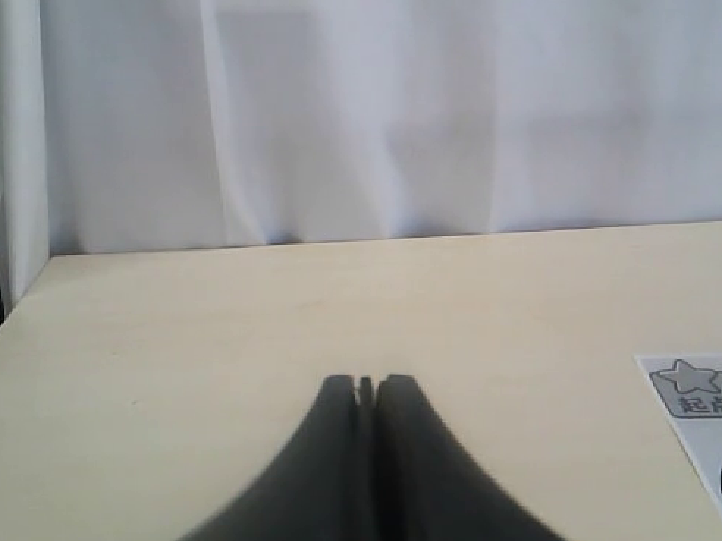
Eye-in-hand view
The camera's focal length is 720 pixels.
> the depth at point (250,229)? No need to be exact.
Seen from the camera, point (250,229) lies at a depth of 28in.
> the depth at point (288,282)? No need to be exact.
Seen from the camera, point (288,282) lies at a depth of 25in.
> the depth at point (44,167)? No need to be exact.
Seen from the camera, point (44,167) lies at a depth of 26in.
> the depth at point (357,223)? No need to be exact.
Seen from the camera, point (357,223) lies at a depth of 28in.
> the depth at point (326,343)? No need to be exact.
Seen from the camera, point (326,343) lies at a depth of 22in.
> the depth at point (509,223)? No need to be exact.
Seen from the camera, point (509,223) lies at a depth of 28in.
